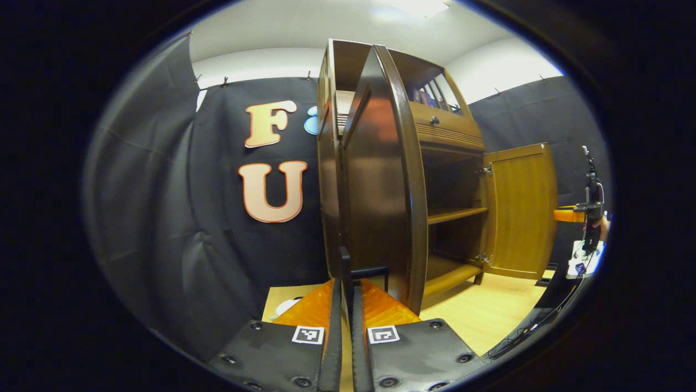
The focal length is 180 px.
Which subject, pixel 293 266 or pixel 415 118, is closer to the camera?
pixel 415 118

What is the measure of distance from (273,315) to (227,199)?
2.097 feet

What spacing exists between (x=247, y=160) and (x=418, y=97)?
878 mm

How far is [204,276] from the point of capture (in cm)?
52.5

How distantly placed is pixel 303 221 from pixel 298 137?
45.6 centimetres

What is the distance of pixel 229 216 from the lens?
0.740 m

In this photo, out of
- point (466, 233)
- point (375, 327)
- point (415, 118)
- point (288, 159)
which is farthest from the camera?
point (288, 159)

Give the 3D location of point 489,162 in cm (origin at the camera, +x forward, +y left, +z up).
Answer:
(47.9, -51.4, 13.9)

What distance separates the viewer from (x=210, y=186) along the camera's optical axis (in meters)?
0.686

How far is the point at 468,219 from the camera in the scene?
0.611m

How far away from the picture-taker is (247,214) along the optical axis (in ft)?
2.477

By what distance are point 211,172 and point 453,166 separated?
1157 mm

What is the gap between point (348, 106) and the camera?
1.233 ft

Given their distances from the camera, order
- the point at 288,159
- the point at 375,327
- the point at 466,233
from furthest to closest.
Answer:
the point at 288,159 → the point at 466,233 → the point at 375,327

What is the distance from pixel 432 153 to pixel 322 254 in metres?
0.708

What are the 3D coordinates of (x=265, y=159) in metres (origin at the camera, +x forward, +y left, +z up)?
(0.749, 0.385, 0.197)

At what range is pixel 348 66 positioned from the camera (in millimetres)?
605

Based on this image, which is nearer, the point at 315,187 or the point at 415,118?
the point at 415,118

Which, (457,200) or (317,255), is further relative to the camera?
(317,255)

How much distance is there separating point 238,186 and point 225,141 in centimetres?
28.8

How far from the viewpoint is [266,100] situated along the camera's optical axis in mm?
759

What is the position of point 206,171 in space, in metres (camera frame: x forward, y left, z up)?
(0.668, 0.706, 0.143)

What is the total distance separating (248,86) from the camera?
0.733 m
